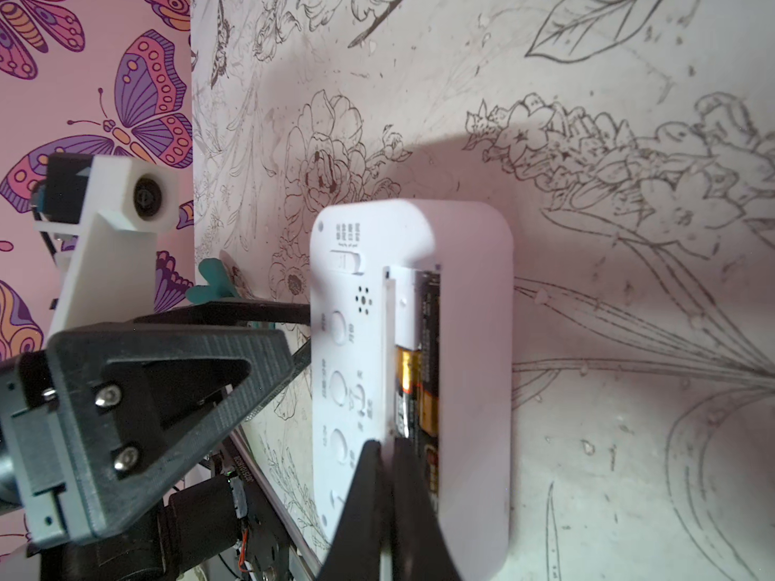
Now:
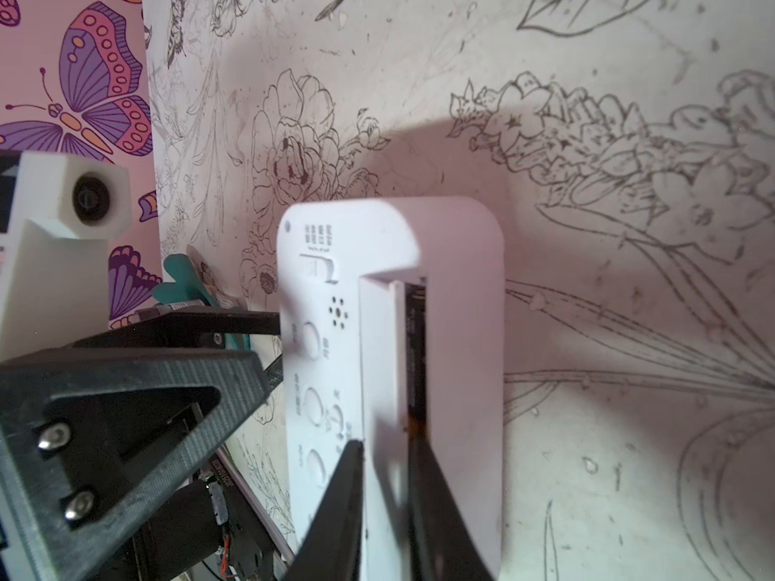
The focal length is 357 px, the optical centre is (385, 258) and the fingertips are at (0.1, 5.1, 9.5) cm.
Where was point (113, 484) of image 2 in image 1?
[154, 445]
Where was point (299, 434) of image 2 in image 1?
[324, 415]
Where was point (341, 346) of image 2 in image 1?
[365, 331]
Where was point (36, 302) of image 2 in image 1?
[99, 285]
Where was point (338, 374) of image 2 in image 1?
[362, 356]
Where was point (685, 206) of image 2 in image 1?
[669, 209]
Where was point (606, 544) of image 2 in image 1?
[602, 523]
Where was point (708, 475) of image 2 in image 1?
[692, 452]
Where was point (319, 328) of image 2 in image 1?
[345, 316]
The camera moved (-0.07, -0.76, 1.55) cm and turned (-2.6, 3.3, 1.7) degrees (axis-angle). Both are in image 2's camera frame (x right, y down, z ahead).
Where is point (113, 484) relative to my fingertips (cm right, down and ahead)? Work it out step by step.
Match in image 1: (154, 445)
Lens distortion: small
Corrected for the turn = (154, 445) rotated by (2.6, -3.3, -1.7) degrees = (135, 439)
Shift in y = 439 − 484 = -45 px
Pixels from centre = 439 − 258 = 181 px
Depth = (focal length × move down − pixels from centre × move ahead) / shift = (357 × (-0.76) − 181 × 1.55) / (-45) = (-271.32 − 280.55) / (-45) = -551.87 / (-45) = 12.3 cm
Right of the camera ≈ -9.4 cm
Down from the camera ≈ 7.3 cm
Offset = (right, down, depth) − fingertips = (-9.4, 7.3, 12.3) − (0.1, 5.1, 9.5) = (-9.5, 2.2, 2.8) cm
Would closing now pinch that exact spot? no
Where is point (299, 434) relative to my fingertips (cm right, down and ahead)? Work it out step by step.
Match in image 1: (324, 415)
Lens distortion: small
Corrected for the turn = (324, 415) rotated by (2.6, -3.3, -1.7) degrees = (308, 400)
Shift in y = 400 − 434 = -34 px
Pixels from centre = 400 − 258 = 142 px
Depth = (focal length × move down − pixels from centre × move ahead) / shift = (357 × (-0.76) − 142 × 1.55) / (-34) = (-271.32 − 220.1) / (-34) = -491.42 / (-34) = 14.5 cm
Right of the camera ≈ -3.5 cm
Down from the camera ≈ 6.7 cm
Offset = (right, down, depth) − fingertips = (-3.5, 6.7, 14.5) − (0.1, 5.1, 9.5) = (-3.6, 1.6, 5.0) cm
Would closing now pinch that exact spot? no
